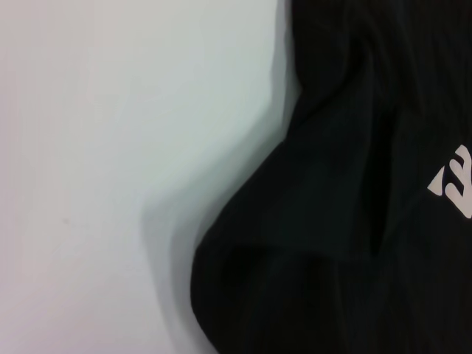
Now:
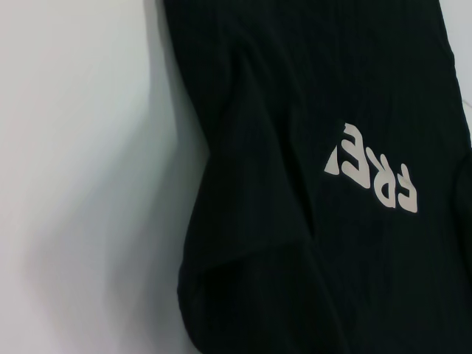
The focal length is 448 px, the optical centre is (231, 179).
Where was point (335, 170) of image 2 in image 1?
[438, 190]
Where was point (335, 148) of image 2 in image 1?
[443, 167]
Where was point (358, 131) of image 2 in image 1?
[469, 155]
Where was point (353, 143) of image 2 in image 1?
[461, 166]
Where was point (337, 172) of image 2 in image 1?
[440, 193]
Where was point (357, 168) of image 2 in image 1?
[461, 193]
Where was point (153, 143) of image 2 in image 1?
[254, 123]
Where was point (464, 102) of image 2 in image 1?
out of view
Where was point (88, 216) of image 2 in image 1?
[179, 186]
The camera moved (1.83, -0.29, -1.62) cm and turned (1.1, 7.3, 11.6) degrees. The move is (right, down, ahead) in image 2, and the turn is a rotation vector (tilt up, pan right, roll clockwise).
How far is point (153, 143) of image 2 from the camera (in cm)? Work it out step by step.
Same point in image 1: (254, 123)
Lens distortion: small
Without the rotation = (254, 123) rotated by (-1.1, -7.3, -11.6) degrees = (186, 134)
Parallax in x = 186 - 153 = 33 px
Pixels from centre = 186 - 231 = -45 px
Depth = (focal length * move right - pixels from centre * move ahead) / parallax = (448 * 1.83 - (-45) * (-1.62)) / 33 = (819.84 - 72.9) / 33 = 746.94 / 33 = 22.6 cm
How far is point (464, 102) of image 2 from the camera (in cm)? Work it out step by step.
Same point in image 1: out of view, so can't triangulate
Estimated depth: about 59.3 cm
